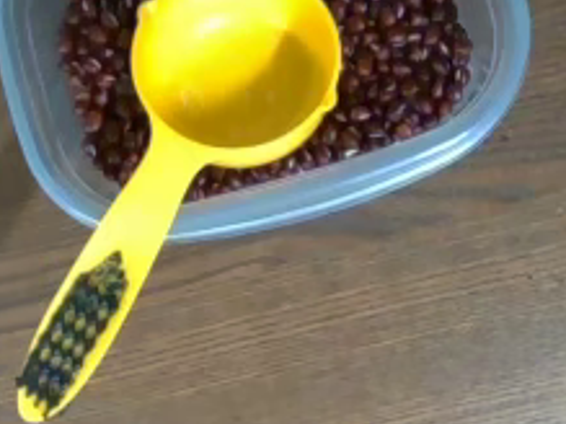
**From this vantage point, how far off is the point at (11, 177)? I need it in centimetres.**
33.9

**the depth at the point at (396, 218)? I need it in centimetres.**
32.5

**Pick the farther one: the point at (337, 14) or the point at (19, 215).**
point at (19, 215)

**is the camera less than 34 centimetres away from the point at (267, 60)
Write 1 for yes and 0 for no.**
1

**In this picture, how far from the camera is the point at (494, 301)? I need it in centimetres.**
32.0

**Looking at this photo, what's the depth of the point at (324, 275)? I need it in centimetres.**
32.6

**Could you work out the distance between the point at (267, 60) and the point at (324, 275)? I need it in centimetres.**
9.3

**What is the Euclidean distance between the point at (396, 218) and the point at (494, 301)? I need it in centimetres.**
4.9

